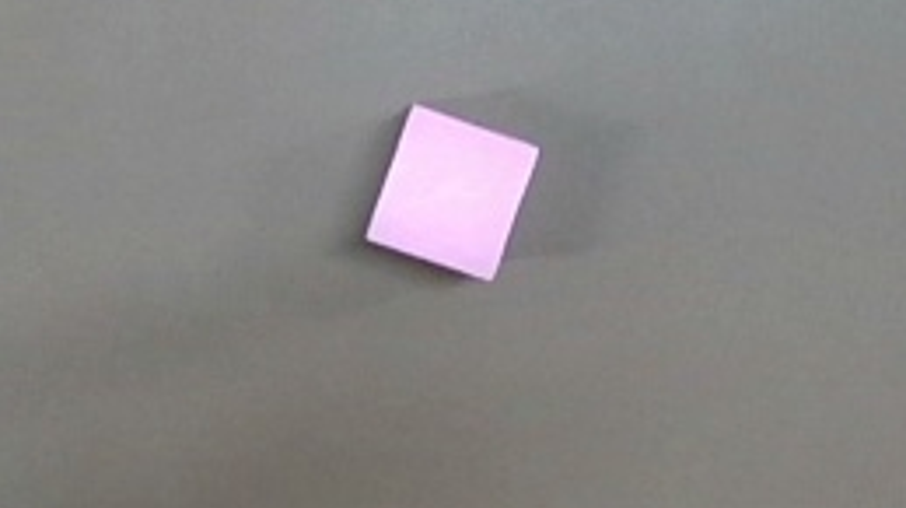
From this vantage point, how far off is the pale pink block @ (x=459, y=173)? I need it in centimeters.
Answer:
59.1 cm
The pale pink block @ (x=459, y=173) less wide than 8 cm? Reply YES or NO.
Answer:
YES
